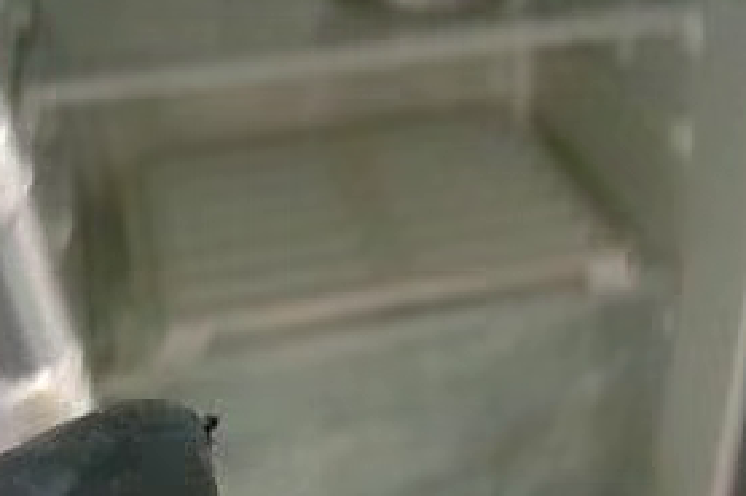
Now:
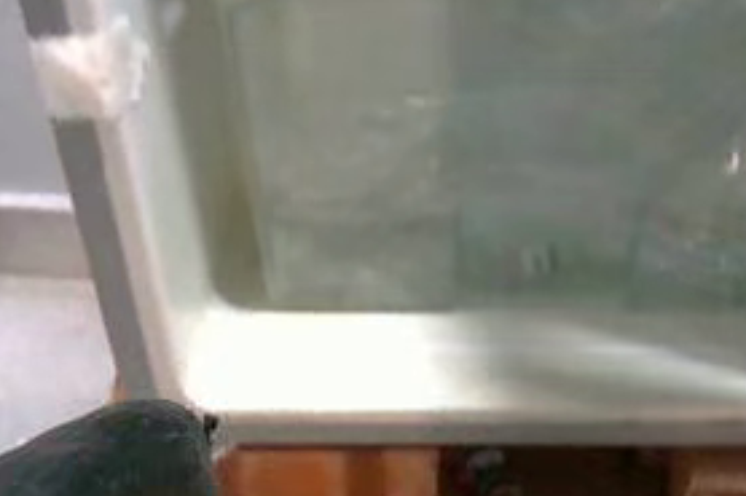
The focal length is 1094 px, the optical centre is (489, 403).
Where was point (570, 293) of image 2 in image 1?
out of view
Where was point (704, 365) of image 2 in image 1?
out of view
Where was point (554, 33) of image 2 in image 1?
[412, 377]
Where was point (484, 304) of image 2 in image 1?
out of view
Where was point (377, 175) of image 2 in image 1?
out of view
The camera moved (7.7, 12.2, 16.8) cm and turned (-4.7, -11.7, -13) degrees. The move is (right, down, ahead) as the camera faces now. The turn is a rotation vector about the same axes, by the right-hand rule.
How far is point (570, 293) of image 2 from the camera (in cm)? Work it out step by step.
Same point in image 1: out of view, so can't triangulate
Depth by eye ~ 69.7 cm
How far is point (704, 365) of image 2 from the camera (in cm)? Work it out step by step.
Same point in image 1: out of view, so can't triangulate
Depth by eye ~ 66.8 cm
